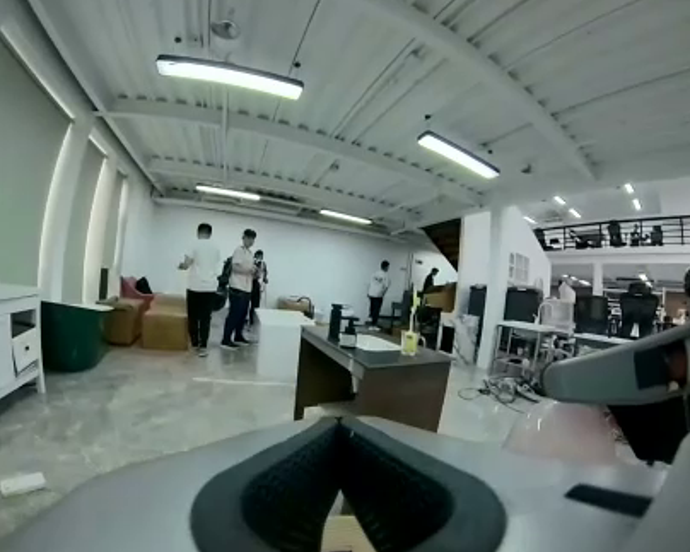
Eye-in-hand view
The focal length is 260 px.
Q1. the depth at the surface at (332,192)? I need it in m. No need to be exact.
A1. 4.84 m

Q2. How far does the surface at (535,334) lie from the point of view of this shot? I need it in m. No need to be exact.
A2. 3.14 m

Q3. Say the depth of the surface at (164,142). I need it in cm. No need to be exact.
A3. 312 cm

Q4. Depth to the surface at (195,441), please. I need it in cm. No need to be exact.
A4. 122 cm

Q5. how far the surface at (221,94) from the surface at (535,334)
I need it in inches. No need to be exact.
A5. 191 in

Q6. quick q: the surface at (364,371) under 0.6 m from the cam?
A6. Nope

